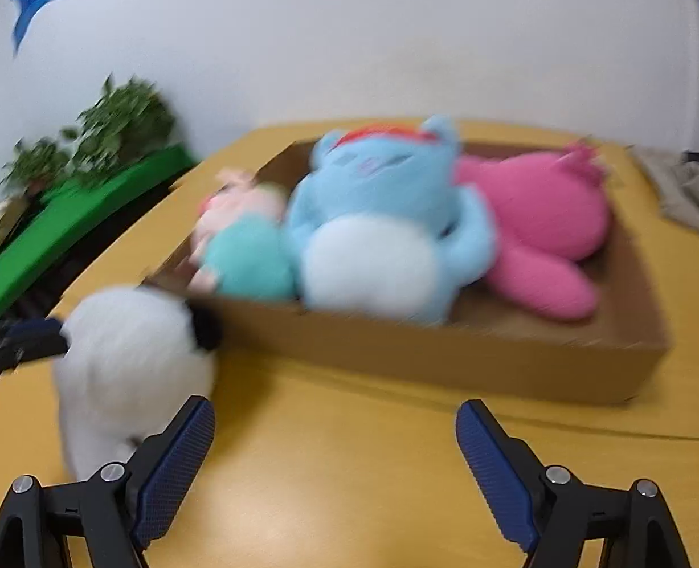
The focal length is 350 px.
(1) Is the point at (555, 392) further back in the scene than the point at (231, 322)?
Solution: No.
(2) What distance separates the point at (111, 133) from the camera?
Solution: I'd say 889 mm.
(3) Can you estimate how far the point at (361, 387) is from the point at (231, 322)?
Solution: Roughly 122 mm.
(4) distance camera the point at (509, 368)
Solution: Estimated at 218 mm.
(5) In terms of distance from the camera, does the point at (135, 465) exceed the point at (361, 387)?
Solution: No.
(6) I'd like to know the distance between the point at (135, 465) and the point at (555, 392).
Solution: ~263 mm
